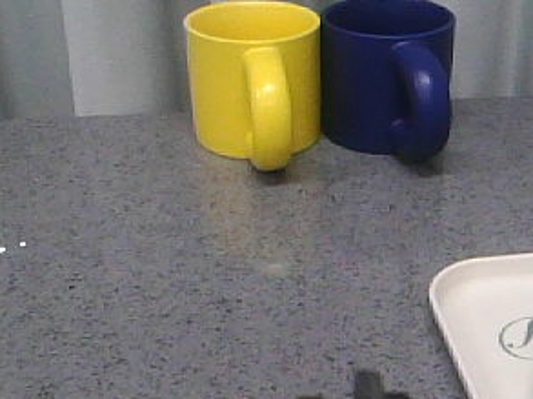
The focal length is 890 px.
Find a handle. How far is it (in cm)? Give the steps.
Pixel: (421, 135)
Opposite edges: (421, 42), (421, 159)
Apparent span = 159 - 42 = 117 px
Real span ≈ 7.1 cm
Distance from the camera = focal length × real span / apparent span = 890 × 7.1 / 117 = 54.0 cm
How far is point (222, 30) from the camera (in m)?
0.609
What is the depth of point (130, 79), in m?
0.641
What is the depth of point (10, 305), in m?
0.444
